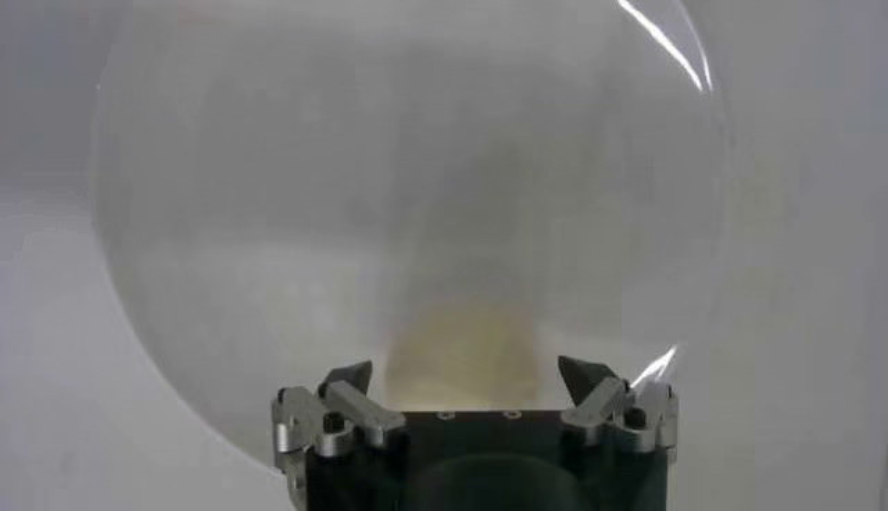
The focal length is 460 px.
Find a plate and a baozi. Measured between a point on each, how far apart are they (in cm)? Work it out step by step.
Plate: at (347, 181), depth ≈ 23.4 cm
Baozi: at (465, 347), depth ≈ 25.0 cm
Difference in the image plane ≈ 10.7 cm
Depth difference = 25.0 − 23.4 = 1.6 cm
Straight-line distance = √(difference in the image plane² + depth difference²) = √(10.7² + 1.6²) = 10.8 cm
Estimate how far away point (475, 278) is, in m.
0.250
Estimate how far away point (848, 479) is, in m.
0.322
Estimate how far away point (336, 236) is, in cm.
23.6
